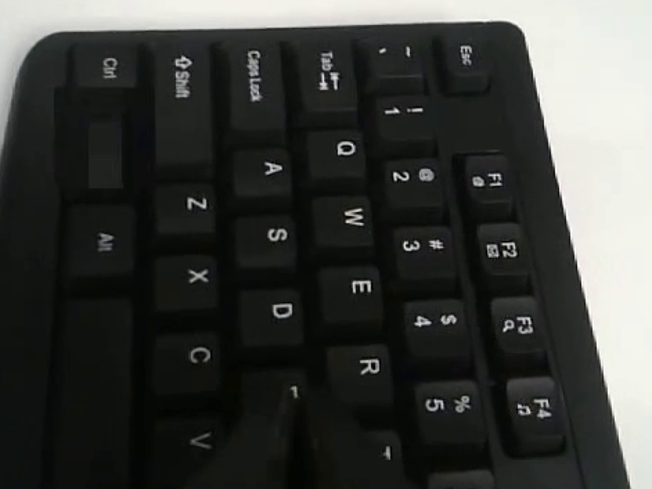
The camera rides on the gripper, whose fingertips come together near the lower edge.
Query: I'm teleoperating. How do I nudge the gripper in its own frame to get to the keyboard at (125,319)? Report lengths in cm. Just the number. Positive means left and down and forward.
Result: 3.8, -1.1, 4.0
